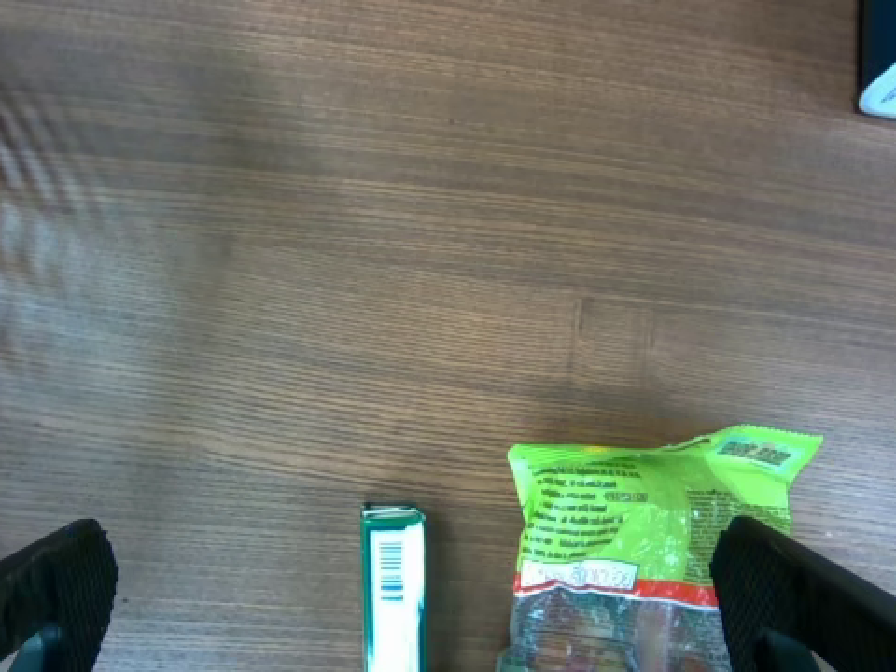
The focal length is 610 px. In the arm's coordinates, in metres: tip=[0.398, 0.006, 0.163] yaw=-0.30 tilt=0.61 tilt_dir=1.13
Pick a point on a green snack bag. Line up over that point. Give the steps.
Green snack bag: pixel (630, 506)
Going straight down, the gripper lands at: (377, 470)
Offset right in the picture ≈ 0.100 m
Offset up in the picture ≈ -0.012 m
Picture right, in the arm's axes = (cos(yaw), sin(yaw)) = (cos(-0.30), sin(-0.30)) = (0.955, -0.296)
Picture up, in the arm's axes = (-sin(yaw), cos(yaw)) = (0.296, 0.955)
Move = offset right * picture right + offset up * picture up = 0.100 * (0.955, -0.296) + (-0.012) * (0.296, 0.955) = (0.092, -0.041) m
Goal = tip + move = (0.398, 0.006) + (0.092, -0.041) = (0.490, -0.035) m
Length of the move = sqrt(0.092^2 + (-0.041)^2) = 0.101 m
Lined up to begin with (within 0.02 m)? 0.101 >= 0.02, so no
